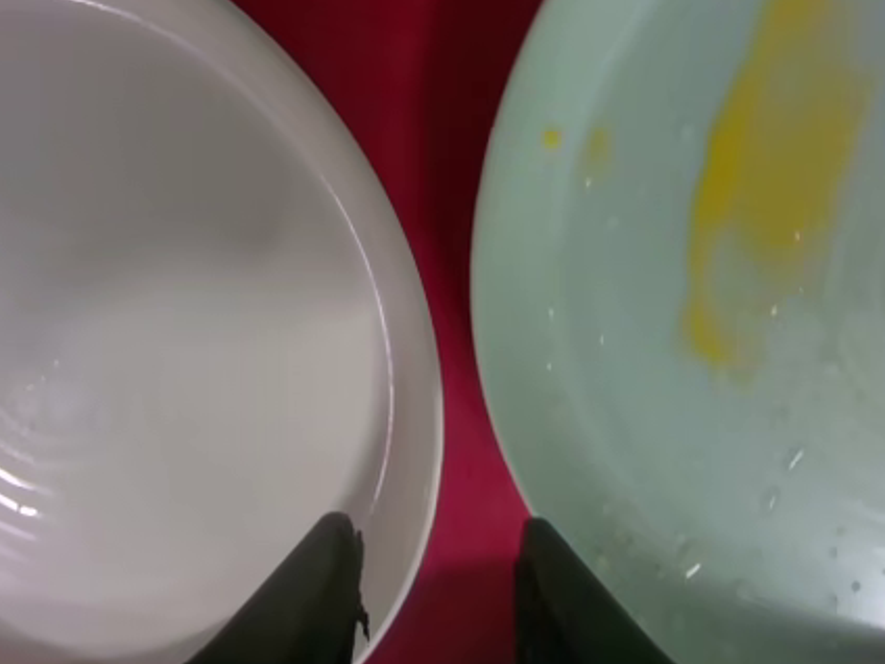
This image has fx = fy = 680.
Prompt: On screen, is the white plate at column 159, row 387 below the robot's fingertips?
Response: no

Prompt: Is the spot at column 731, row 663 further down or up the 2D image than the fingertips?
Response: down

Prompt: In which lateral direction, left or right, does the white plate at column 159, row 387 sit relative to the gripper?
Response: left

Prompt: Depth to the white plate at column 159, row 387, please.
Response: 15 cm

